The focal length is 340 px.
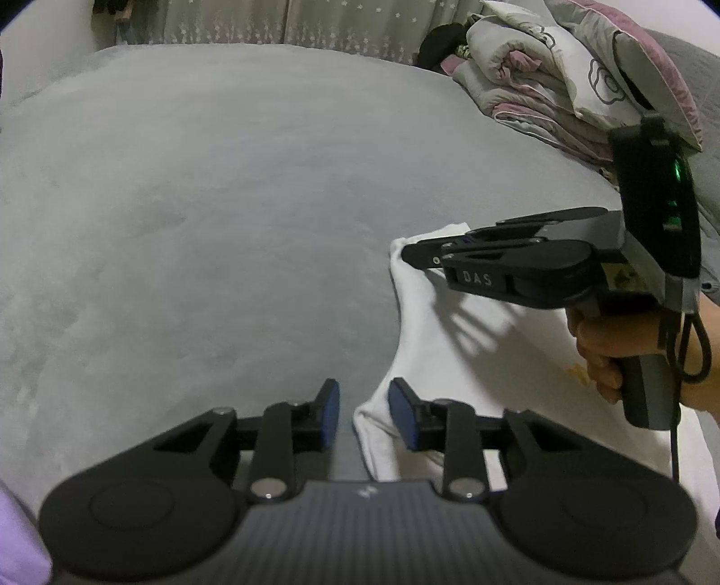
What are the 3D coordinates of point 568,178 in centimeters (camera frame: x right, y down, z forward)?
(39.9, -26.2, 54.6)

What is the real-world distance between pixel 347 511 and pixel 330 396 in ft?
0.22

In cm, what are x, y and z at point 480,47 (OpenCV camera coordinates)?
(32.5, -75.4, 70.6)

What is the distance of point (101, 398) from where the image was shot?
0.411 feet

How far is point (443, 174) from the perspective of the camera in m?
0.37

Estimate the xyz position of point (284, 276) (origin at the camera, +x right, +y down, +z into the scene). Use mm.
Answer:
(-53, -22, 208)

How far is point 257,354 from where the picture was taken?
168mm

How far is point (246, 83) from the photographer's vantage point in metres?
0.49

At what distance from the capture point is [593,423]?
180mm

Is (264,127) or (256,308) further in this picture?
(264,127)

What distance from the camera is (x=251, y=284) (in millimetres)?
196

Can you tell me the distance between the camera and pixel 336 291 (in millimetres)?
210

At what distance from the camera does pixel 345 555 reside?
0.04 meters

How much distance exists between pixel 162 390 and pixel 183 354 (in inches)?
0.92

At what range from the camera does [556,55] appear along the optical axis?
57.0 centimetres

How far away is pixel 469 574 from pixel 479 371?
15.6cm

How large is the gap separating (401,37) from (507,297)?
2282 millimetres

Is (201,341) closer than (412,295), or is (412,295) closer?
(201,341)

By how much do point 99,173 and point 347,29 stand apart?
2.11m

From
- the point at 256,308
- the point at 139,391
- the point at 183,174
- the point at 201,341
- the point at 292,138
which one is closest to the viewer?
the point at 139,391

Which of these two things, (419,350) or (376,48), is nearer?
(419,350)

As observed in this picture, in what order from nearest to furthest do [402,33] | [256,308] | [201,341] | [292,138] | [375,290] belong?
1. [201,341]
2. [256,308]
3. [375,290]
4. [292,138]
5. [402,33]

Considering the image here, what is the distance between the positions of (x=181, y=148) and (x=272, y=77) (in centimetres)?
38.9
